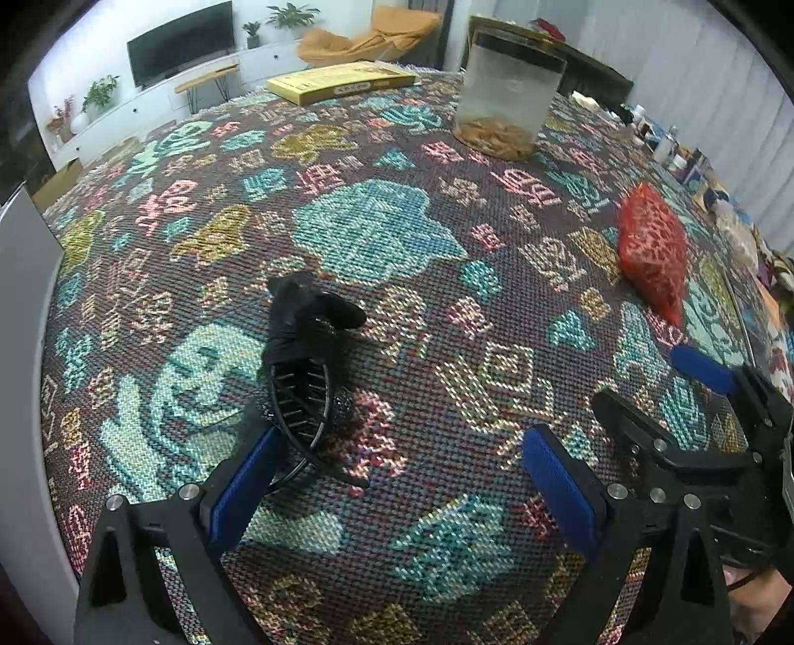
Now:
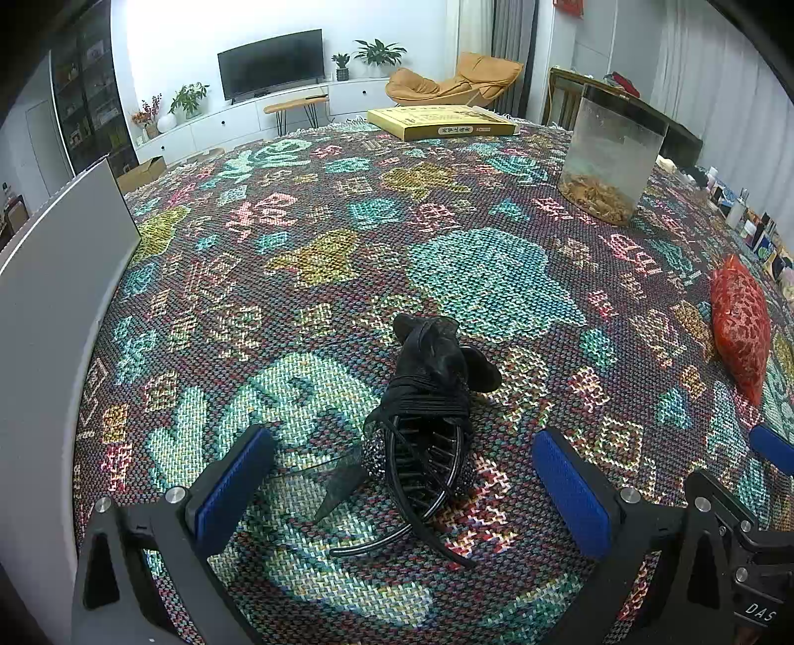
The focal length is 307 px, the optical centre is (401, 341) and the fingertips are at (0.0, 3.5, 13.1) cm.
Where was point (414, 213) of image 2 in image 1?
[301, 177]
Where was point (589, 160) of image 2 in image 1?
[485, 102]
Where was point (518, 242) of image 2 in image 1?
[399, 189]
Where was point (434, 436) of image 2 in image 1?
[310, 376]
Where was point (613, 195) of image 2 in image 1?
[510, 133]
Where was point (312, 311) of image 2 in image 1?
[211, 285]
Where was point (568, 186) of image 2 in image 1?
[461, 129]
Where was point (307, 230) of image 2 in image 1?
[205, 212]
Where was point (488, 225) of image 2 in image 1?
[370, 177]
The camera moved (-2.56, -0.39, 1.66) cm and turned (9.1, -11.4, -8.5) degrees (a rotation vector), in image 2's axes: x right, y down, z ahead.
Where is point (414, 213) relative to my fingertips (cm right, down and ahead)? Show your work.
Match in image 1: (301, 177)
Lens distortion: too large to triangulate
Depth ≈ 20.6 cm
Right of the camera ≈ 1.0 cm
Down from the camera ≈ -9.2 cm
Offset = (right, down, depth) - fingertips = (1.0, -9.2, 20.6) - (0.0, 3.5, 13.1) = (1.0, -12.7, 7.5) cm
Would closing now pinch that exact spot? no
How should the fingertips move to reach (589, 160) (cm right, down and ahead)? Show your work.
Match in image 1: (485, 102)
Lens distortion: too large to triangulate
Depth ≈ 19.1 cm
Right of the camera ≈ 16.1 cm
Down from the camera ≈ -15.5 cm
Offset = (right, down, depth) - fingertips = (16.1, -15.5, 19.1) - (0.0, 3.5, 13.1) = (16.1, -19.0, 6.0) cm
Would closing now pinch that exact spot? no
